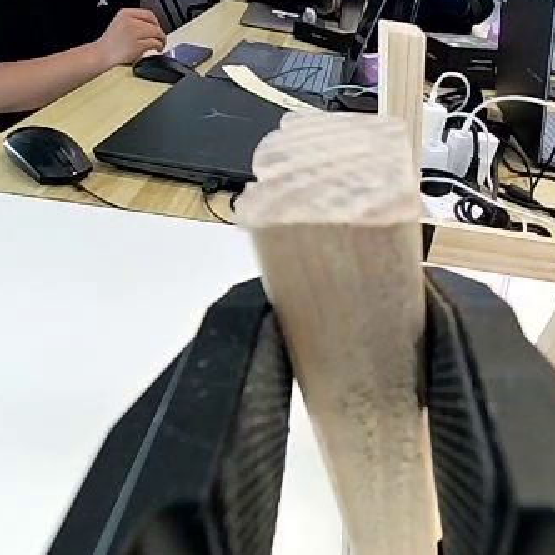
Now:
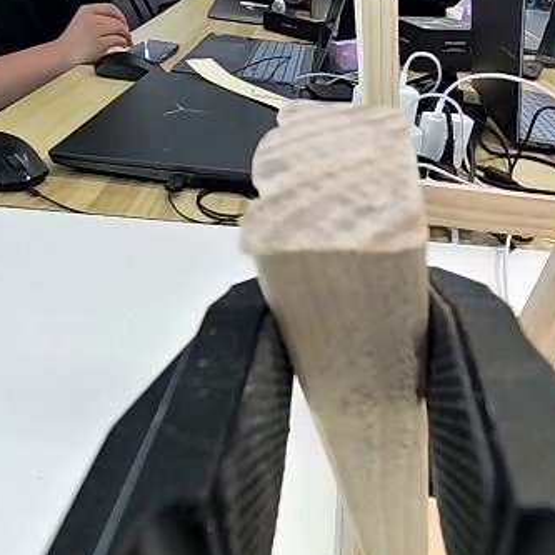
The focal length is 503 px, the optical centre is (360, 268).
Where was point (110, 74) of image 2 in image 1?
[148, 76]
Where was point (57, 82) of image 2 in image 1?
[97, 81]
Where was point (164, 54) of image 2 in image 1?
[198, 58]
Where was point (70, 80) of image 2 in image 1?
[110, 80]
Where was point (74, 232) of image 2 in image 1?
[117, 228]
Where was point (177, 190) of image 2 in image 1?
[212, 192]
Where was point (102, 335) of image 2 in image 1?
[143, 327]
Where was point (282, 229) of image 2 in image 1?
moved
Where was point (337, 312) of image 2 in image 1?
moved
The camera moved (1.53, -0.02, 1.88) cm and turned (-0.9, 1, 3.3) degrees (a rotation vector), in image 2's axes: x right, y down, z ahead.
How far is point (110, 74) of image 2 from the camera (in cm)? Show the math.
Same point in image 1: (148, 76)
Lens distortion: small
Without the rotation = (148, 76) rotated by (0.9, -1, -3.3) degrees = (125, 78)
Shift in x = 125 - 110 = 15 px
Pixels from centre = 125 - 360 = -235 px
Depth = (focal length * move right - pixels from centre * move ahead) / shift = (503 * 1.53 - (-235) * 1.88) / 15 = (769.59 - (-441.8)) / 15 = 1211.39 / 15 = 80.8 cm
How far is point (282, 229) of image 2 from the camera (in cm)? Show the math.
Same point in image 1: it moved, so can't triangulate
Estimated depth ≈ 6.9 cm
